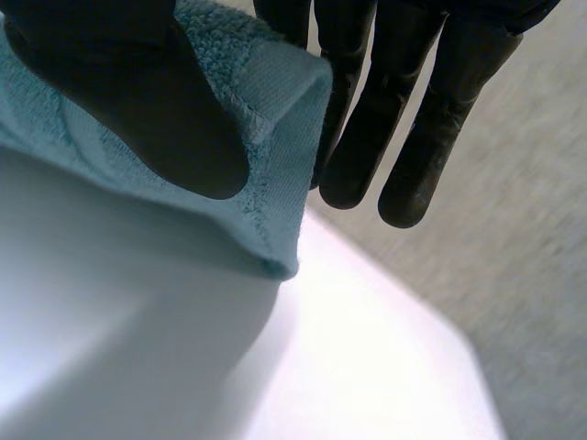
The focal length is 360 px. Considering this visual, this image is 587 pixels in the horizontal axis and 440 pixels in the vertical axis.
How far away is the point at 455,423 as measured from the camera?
38.7 centimetres

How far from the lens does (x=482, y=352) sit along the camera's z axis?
64.1cm

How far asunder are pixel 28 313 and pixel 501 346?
695 millimetres

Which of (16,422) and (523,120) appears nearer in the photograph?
(16,422)

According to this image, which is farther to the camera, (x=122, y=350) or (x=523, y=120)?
(x=523, y=120)

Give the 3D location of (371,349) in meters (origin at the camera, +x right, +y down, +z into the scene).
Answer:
(0.090, 0.147, 0.400)

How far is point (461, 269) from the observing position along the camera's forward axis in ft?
2.036

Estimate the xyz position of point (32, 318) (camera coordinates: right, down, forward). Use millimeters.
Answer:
(-144, 57, 199)

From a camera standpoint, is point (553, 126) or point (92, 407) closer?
point (92, 407)

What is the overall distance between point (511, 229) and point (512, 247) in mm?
30

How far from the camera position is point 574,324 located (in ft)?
1.932

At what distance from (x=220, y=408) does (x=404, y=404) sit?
20.9 centimetres

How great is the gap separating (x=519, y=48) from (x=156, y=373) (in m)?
0.626

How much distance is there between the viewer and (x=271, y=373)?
0.280 m

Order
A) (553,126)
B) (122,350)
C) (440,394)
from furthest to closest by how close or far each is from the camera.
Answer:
(553,126) > (440,394) > (122,350)

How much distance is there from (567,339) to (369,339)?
0.419m

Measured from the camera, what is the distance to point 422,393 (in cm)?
39.2

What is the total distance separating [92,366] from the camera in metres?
0.203

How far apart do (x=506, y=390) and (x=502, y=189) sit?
1.210 ft

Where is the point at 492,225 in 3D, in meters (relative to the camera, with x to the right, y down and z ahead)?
(0.334, 0.015, 0.591)

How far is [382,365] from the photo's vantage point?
0.388m

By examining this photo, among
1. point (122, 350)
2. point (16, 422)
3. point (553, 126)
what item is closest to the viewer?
point (16, 422)

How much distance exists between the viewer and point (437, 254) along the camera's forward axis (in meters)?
0.626
